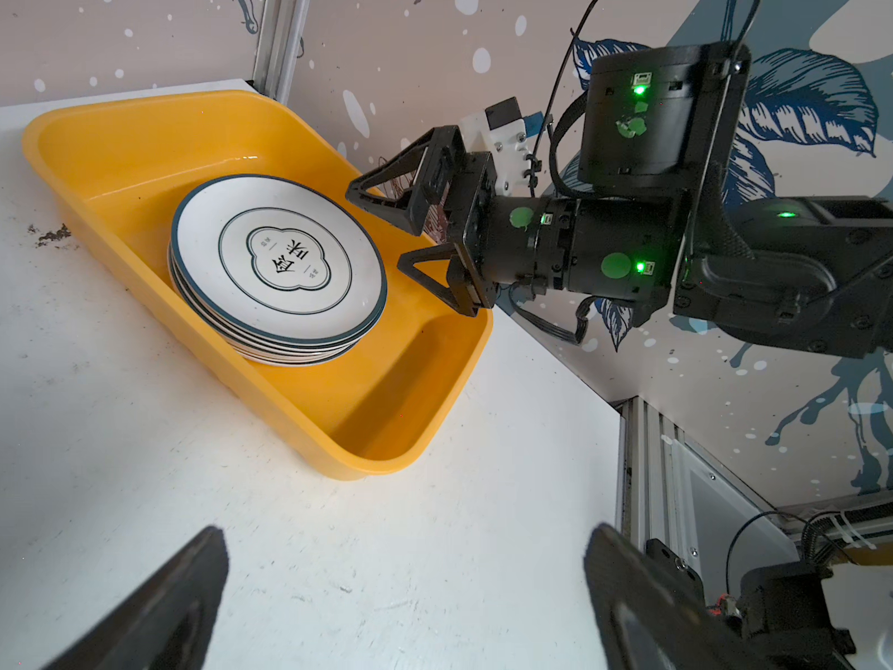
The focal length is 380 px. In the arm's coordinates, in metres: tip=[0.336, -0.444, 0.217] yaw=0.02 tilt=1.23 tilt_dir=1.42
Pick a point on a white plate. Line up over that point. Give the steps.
White plate: at (279, 261)
Where the gripper would land: (256, 628)
Offset right in the picture ~ -0.048 m (as if seen from straight overhead; perspective puts the point's pixel right of the landing spot)
Offset up in the picture ~ 0.237 m
Picture right, in the arm's axes = (cos(yaw), sin(yaw)) = (cos(0.02), sin(0.02)) = (1.000, 0.020)
Picture up, in the arm's axes = (-sin(yaw), cos(yaw)) = (-0.020, 1.000)
Move = offset right * picture right + offset up * picture up = -0.048 * (1.000, 0.020) + 0.237 * (-0.020, 1.000) = (-0.053, 0.236) m
Target = tip + move = (0.336, -0.444) + (-0.053, 0.236) = (0.283, -0.208) m
Length of the move = sqrt((-0.053)**2 + 0.236**2) = 0.242 m
Lined up before the move (within 0.02 m)? 0.242 >= 0.02, so no
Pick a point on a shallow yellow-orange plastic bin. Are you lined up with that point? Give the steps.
Shallow yellow-orange plastic bin: at (123, 157)
Where the gripper would land: (256, 628)
Offset right in the picture ~ -0.194 m
Offset up in the picture ~ 0.296 m
Picture right, in the arm's axes = (cos(yaw), sin(yaw)) = (cos(0.02), sin(0.02)) = (1.000, 0.020)
Picture up, in the arm's axes = (-sin(yaw), cos(yaw)) = (-0.020, 1.000)
Move = offset right * picture right + offset up * picture up = -0.194 * (1.000, 0.020) + 0.296 * (-0.020, 1.000) = (-0.200, 0.292) m
Target = tip + move = (0.336, -0.444) + (-0.200, 0.292) = (0.136, -0.152) m
Length of the move = sqrt((-0.200)**2 + 0.292**2) = 0.354 m
Lined up (within 0.02 m)? 0.354 >= 0.02, so no
